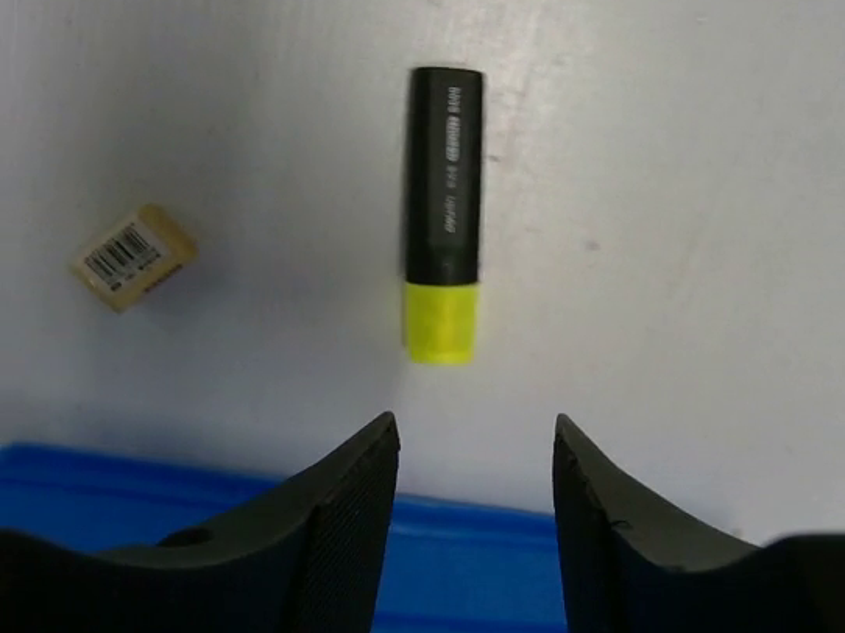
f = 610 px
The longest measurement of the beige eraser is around 3.5 cm.
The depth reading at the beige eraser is 19.9 cm.
